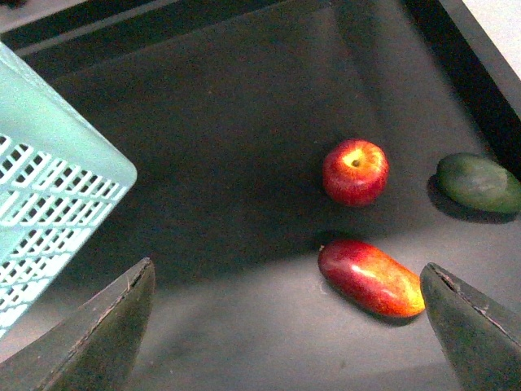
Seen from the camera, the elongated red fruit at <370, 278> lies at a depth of 34cm.
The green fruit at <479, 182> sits 36cm from the camera.
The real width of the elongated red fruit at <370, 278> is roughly 6cm.
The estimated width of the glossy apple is 8cm.
